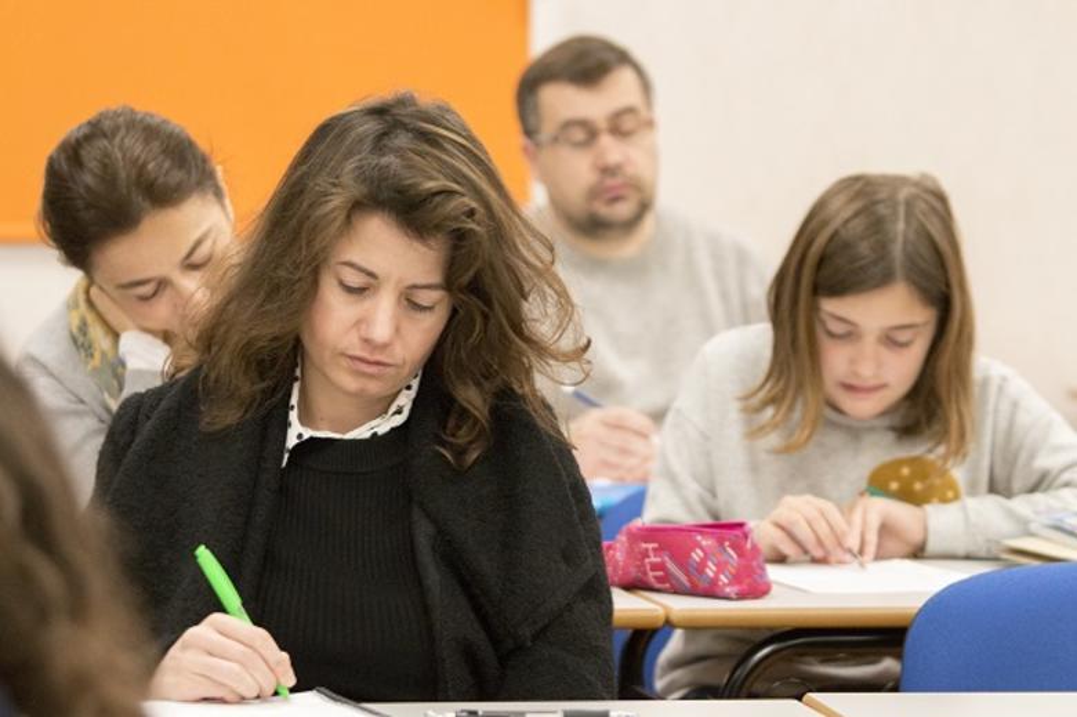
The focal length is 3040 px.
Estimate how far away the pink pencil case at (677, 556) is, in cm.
482.8
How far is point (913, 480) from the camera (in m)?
5.73
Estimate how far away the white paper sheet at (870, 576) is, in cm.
508.2
